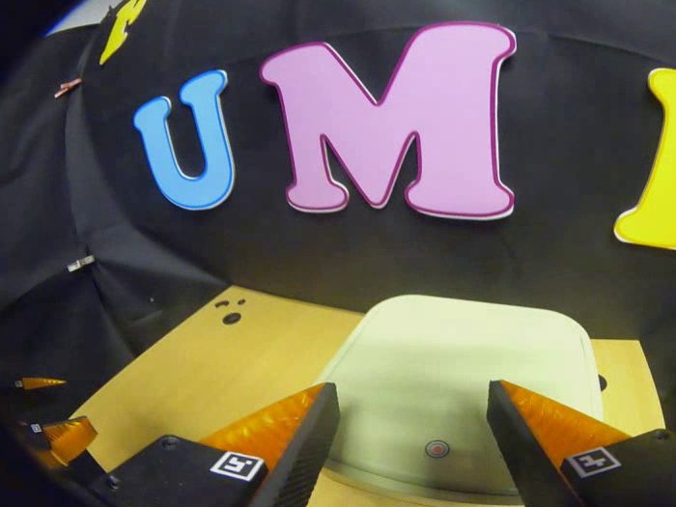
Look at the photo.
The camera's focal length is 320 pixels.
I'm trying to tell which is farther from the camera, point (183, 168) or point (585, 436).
point (183, 168)
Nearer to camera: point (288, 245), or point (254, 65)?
point (254, 65)
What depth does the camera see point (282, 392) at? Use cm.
approx. 51 centimeters
